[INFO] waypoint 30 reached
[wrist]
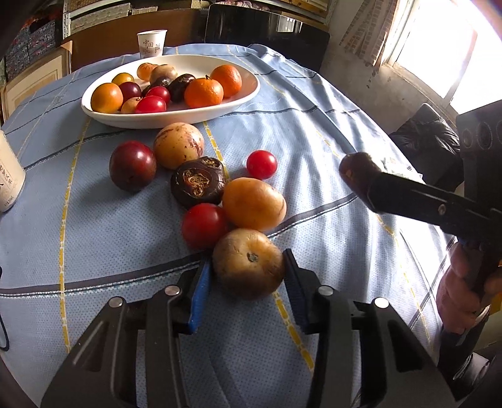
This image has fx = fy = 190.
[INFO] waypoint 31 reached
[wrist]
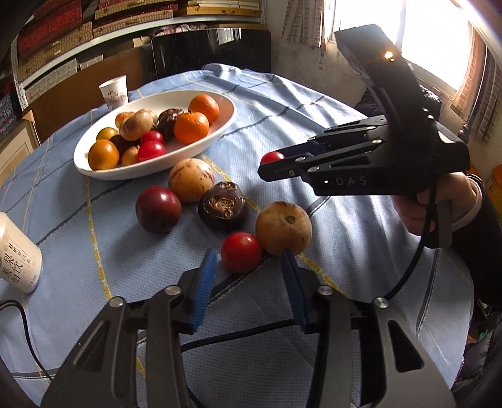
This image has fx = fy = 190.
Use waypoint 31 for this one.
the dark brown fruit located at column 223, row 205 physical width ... 0.041 m
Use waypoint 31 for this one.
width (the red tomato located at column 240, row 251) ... 0.030 m
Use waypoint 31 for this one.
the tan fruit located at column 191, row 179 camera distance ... 0.162 m
